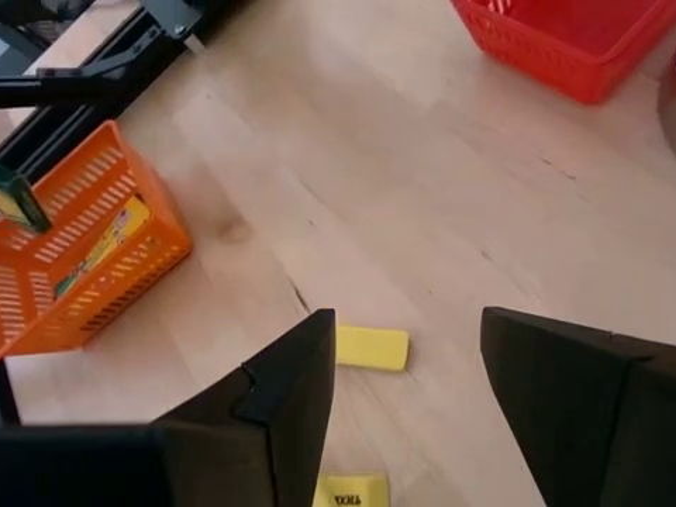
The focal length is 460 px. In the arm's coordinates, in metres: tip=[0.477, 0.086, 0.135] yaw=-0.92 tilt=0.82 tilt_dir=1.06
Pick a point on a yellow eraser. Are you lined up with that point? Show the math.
Yellow eraser: pixel (368, 347)
Spot straight below the gripper: (503, 386)
Error right in the image ≈ -0.070 m
Error up in the image ≈ 0.022 m
Image right, in the arm's axes = (cos(yaw), sin(yaw)) = (cos(-0.92), sin(-0.92)) = (0.606, -0.796)
Image up, in the arm's axes = (-sin(yaw), cos(yaw)) = (0.796, 0.606)
Move = error right * image right + error up * image up = -0.070 * (0.606, -0.796) + 0.022 * (0.796, 0.606) = (-0.025, 0.069) m
New position = tip + move = (0.477, 0.086) + (-0.025, 0.069) = (0.452, 0.155) m
Length of the move = sqrt((-0.025)^2 + 0.069^2) = 0.073 m
Lined up (within 0.02 m)? 0.073 >= 0.02, so no
